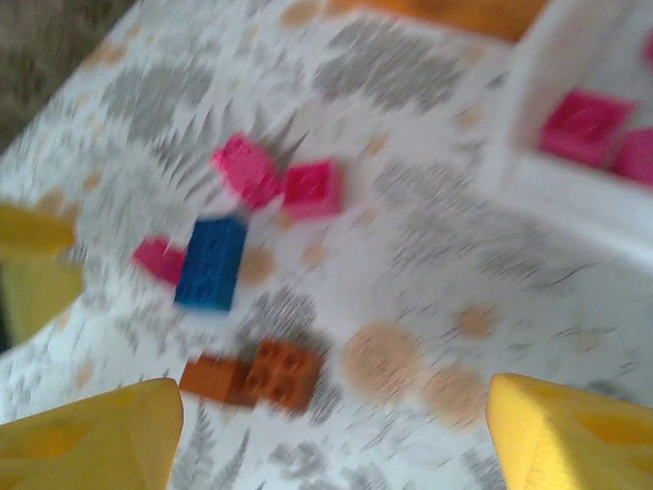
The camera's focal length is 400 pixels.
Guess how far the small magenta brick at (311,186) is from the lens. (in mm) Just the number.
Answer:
252
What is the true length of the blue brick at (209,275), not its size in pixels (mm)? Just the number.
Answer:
61
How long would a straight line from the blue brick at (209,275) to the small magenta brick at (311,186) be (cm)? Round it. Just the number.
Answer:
9
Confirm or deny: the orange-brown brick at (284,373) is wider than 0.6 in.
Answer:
Yes.
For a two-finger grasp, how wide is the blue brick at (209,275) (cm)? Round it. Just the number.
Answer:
4
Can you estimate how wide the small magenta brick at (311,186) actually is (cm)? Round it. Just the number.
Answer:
4
